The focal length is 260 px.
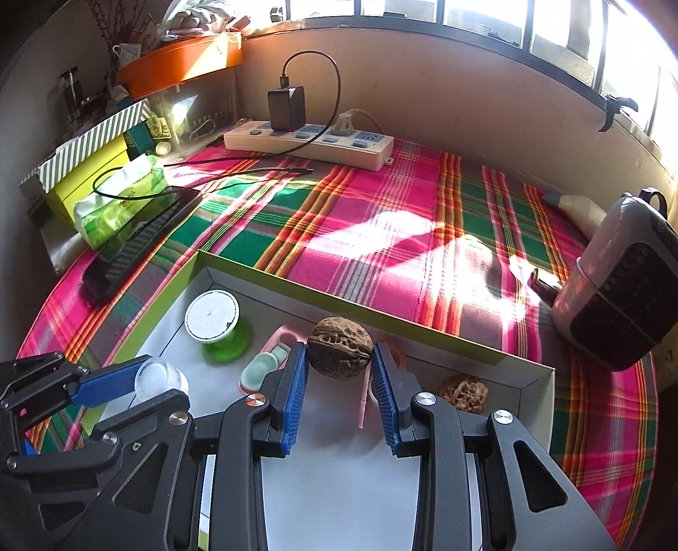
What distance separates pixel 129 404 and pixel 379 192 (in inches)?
11.52

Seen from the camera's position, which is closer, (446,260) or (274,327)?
(274,327)

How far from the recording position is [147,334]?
13.0 centimetres

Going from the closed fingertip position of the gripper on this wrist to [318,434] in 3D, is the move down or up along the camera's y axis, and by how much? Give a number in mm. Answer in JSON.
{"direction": "down", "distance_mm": 44}

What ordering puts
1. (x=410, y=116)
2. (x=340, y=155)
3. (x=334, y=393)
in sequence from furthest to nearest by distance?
(x=410, y=116), (x=340, y=155), (x=334, y=393)

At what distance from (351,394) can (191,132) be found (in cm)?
50.6

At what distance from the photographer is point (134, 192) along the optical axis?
0.736 ft

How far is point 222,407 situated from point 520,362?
170 mm

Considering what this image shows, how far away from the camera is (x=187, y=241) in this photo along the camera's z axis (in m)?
0.21

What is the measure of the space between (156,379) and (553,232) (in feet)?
1.35

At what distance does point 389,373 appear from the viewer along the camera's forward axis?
0.301ft

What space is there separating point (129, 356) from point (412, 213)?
26.0 cm

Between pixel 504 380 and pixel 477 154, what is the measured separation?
37.1 centimetres

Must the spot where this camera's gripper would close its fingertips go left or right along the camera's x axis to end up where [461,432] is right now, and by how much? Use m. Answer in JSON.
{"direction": "right", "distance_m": 0.035}

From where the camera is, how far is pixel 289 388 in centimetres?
8.5

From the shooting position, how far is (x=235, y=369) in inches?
5.66

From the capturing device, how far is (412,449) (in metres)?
0.06

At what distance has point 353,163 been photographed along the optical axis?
0.29 m

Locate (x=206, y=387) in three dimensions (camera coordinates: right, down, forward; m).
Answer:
(-0.079, 0.063, 0.135)

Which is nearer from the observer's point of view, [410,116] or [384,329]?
[384,329]

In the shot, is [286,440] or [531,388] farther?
[531,388]

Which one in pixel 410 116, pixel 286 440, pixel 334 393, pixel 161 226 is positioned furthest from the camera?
pixel 410 116

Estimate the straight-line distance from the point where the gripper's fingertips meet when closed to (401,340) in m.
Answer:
0.04

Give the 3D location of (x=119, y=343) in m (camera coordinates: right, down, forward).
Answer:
(-0.173, 0.047, 0.149)

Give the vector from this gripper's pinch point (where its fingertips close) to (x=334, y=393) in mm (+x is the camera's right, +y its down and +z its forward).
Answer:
(-3, 25, 7)

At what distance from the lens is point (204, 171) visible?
1.012 ft

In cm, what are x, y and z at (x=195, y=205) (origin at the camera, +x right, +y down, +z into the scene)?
(-15.3, -8.5, 24.2)
